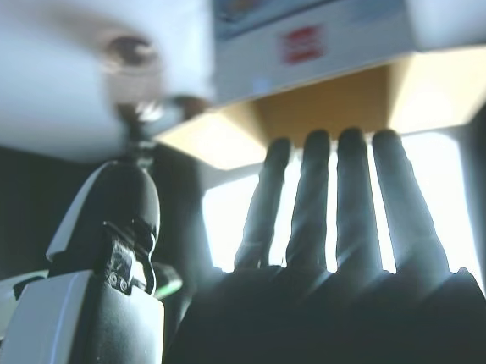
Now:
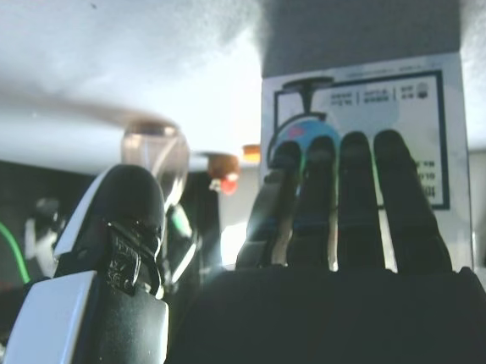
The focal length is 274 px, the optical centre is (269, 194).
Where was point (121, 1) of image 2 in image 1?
out of view
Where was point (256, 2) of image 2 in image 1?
out of view
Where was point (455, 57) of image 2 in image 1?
out of view
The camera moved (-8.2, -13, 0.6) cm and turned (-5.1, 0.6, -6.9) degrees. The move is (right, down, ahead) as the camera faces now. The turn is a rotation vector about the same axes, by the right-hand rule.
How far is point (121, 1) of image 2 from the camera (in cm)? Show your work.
Match in image 1: out of view, so can't triangulate
Depth: about 14.1 cm
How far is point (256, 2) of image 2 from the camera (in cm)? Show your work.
Match in image 1: out of view, so can't triangulate
Depth: about 13.9 cm
